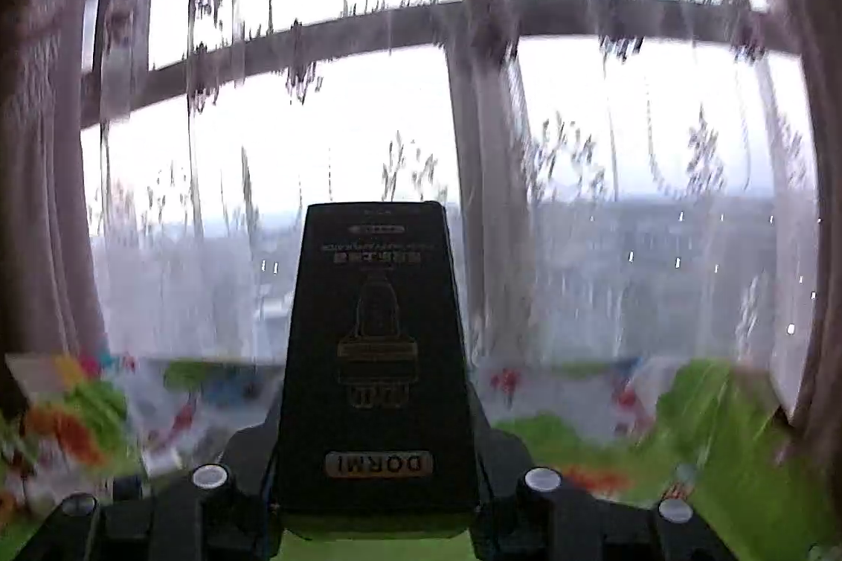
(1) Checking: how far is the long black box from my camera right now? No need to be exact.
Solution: 93 mm
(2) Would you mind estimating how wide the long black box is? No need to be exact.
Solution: 37 mm
